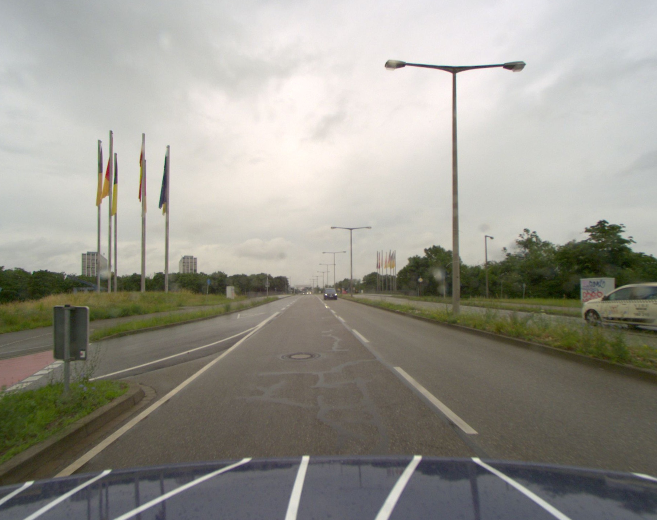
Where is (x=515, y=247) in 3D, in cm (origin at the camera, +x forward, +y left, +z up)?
(6536, -3480, 198)

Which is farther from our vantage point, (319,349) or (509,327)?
(509,327)

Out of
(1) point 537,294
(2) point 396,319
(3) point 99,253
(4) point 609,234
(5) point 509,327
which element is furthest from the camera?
(1) point 537,294

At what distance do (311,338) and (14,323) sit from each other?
1504 cm

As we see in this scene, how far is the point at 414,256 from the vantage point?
70.2m

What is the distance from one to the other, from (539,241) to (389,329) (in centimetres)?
6025

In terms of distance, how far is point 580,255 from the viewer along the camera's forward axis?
41647 millimetres

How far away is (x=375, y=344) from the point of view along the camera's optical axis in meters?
9.88

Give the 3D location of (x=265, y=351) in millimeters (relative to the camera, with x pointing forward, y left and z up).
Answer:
(8900, 1793, -2543)

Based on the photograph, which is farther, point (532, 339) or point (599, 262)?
point (599, 262)

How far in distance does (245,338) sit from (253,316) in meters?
9.78

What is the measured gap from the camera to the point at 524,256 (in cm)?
6264

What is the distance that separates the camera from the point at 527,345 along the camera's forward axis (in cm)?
833

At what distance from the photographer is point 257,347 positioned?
960 centimetres

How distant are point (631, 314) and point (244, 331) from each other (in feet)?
46.3

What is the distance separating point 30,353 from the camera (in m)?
10.2

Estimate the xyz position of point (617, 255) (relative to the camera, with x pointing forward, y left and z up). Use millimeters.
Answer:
(41179, -33353, 309)

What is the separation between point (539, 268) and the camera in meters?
52.0

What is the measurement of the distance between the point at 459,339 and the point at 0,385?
1186cm

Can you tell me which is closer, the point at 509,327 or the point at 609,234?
the point at 509,327

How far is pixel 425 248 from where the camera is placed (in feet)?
218

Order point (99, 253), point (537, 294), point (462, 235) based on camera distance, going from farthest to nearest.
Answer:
1. point (537, 294)
2. point (99, 253)
3. point (462, 235)

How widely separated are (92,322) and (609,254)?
52.4 meters
